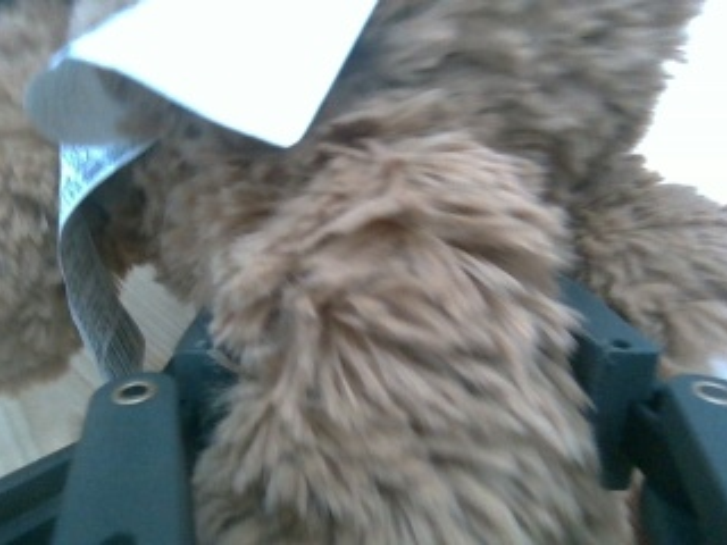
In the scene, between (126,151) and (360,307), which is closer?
(360,307)

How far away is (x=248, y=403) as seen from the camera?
72mm

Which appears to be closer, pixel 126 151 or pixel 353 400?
pixel 353 400

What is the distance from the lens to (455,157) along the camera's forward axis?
0.080 meters

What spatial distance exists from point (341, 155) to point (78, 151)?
5.6 cm

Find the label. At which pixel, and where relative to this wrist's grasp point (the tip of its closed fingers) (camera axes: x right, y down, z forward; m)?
[210, 57], offset (-0.032, -0.046, -0.028)

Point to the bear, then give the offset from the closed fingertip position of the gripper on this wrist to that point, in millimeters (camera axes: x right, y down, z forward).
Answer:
(391, 341), offset (-1, 2, -41)

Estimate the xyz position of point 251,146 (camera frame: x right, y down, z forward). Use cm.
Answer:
(-2.0, -2.2, 8.5)

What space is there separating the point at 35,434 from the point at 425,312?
153mm

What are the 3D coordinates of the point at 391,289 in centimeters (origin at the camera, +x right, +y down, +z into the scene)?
(0.4, 0.3, 7.3)

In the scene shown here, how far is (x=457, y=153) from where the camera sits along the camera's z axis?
8.1cm

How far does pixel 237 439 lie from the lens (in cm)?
6.9

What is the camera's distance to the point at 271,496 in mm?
66

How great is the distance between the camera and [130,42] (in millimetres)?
87

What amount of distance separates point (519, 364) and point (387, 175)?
0.035 metres

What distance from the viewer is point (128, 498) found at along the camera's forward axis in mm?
52

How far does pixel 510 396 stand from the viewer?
6.9 cm
